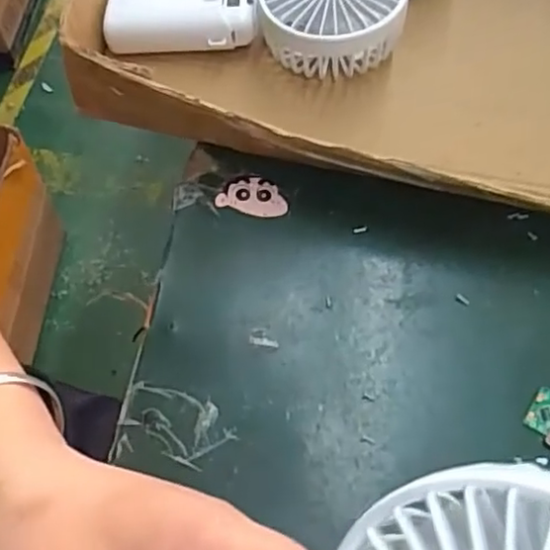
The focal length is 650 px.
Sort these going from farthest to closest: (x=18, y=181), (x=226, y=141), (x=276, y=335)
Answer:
(x=18, y=181), (x=226, y=141), (x=276, y=335)

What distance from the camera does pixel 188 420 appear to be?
313mm

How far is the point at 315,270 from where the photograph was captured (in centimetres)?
34.8

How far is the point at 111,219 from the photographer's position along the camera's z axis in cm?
123.4

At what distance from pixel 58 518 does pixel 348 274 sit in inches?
7.75

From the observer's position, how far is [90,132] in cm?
129.8

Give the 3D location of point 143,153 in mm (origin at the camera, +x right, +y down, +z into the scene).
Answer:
(-257, -238, 1263)

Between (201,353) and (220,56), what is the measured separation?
0.199 m

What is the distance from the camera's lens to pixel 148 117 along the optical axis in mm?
374

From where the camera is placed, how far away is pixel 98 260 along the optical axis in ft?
3.855

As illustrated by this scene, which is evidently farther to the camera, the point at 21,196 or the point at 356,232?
the point at 21,196

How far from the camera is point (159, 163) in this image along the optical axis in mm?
1252

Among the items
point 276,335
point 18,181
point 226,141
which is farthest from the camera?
point 18,181

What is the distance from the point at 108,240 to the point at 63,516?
1.030 metres

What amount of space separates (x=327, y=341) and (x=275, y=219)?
78mm

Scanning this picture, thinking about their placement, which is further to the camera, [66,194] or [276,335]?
[66,194]

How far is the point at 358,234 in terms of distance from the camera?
0.359 m

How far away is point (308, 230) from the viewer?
36.1 centimetres

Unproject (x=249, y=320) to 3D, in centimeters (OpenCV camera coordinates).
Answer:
(-1.3, 2.3, 33.3)

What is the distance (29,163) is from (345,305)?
2.544ft

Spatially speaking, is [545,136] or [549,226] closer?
[549,226]

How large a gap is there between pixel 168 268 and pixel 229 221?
4.5cm

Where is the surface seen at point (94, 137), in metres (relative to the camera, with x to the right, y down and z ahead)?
(-0.365, -0.279, 1.297)
